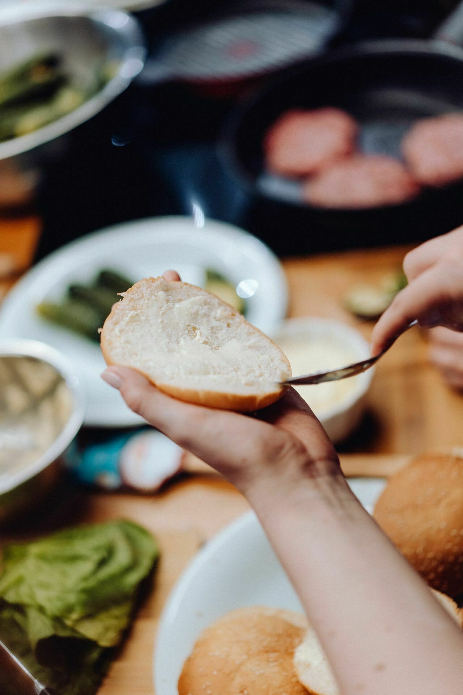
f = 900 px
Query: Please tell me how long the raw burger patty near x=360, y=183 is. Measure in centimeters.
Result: Probably 10.4 centimeters.
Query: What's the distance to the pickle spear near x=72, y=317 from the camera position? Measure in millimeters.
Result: The camera is 800 millimeters from the pickle spear near x=72, y=317.
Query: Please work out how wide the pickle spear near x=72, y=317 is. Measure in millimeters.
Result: Looks like 26 millimeters.
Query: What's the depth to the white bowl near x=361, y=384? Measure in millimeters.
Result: Approximately 651 millimeters.
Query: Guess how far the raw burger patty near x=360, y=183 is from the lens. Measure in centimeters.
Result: About 83.9 centimeters from the camera.
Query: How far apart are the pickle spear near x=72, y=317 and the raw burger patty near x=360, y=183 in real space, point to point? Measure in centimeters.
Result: approx 29.4 centimeters
